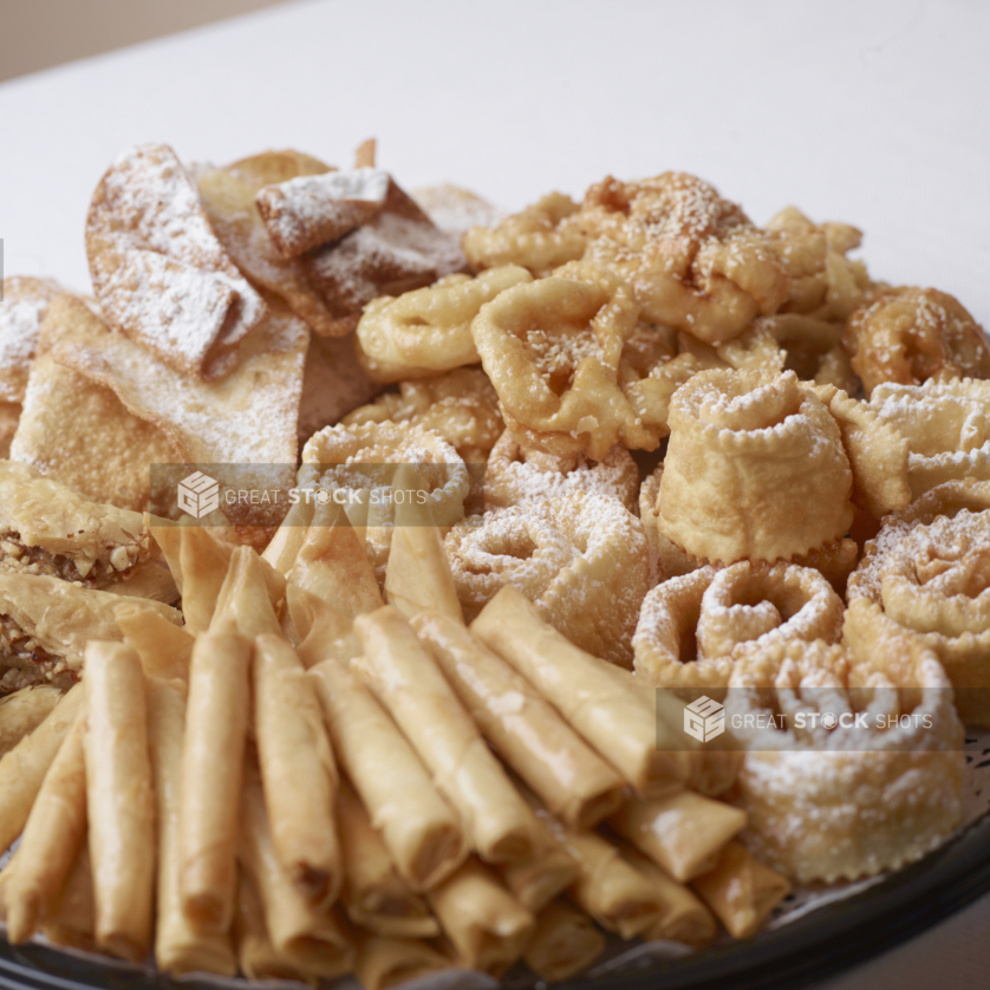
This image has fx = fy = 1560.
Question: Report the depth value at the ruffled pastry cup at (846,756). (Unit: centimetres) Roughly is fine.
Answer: 39

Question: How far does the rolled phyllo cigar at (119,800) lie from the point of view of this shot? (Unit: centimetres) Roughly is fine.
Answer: 39

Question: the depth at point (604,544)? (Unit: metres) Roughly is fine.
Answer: 0.47

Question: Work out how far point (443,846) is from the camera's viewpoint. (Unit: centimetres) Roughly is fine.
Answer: 37

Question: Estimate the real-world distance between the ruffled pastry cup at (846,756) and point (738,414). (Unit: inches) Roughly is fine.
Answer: 4

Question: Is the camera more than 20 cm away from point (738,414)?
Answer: Yep.

